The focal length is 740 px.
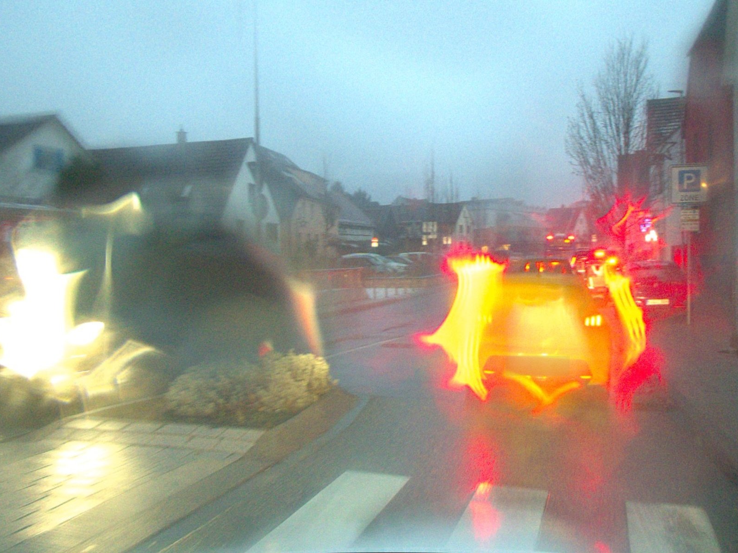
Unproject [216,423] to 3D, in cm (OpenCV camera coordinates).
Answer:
(-143, 131, 702)

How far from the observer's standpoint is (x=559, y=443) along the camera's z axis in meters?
8.09

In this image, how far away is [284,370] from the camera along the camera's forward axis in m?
8.20

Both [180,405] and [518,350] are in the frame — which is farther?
[518,350]

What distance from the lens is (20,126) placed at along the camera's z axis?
1368 inches

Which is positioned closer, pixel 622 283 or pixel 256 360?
pixel 256 360

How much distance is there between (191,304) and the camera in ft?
32.5

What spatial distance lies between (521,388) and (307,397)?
2358mm

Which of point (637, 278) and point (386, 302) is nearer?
point (637, 278)

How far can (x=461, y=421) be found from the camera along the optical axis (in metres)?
7.36

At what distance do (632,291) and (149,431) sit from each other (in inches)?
582

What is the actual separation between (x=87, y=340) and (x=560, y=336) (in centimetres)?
546

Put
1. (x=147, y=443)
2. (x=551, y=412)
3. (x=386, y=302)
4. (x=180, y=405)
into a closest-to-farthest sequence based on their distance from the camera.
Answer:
(x=147, y=443), (x=180, y=405), (x=551, y=412), (x=386, y=302)

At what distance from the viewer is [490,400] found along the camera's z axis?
835 centimetres

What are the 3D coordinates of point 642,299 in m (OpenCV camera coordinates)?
(6.82, 0.54, 18.39)

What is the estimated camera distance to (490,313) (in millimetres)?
8606

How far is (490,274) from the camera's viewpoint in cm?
847

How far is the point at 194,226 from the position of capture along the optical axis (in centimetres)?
4827

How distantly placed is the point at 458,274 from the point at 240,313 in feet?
117

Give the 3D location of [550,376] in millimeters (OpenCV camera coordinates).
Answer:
(2002, 1052, 8203)

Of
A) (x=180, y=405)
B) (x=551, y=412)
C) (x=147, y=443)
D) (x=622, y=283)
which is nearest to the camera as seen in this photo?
(x=147, y=443)

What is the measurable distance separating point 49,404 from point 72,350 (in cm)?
62

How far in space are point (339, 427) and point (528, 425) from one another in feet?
6.26
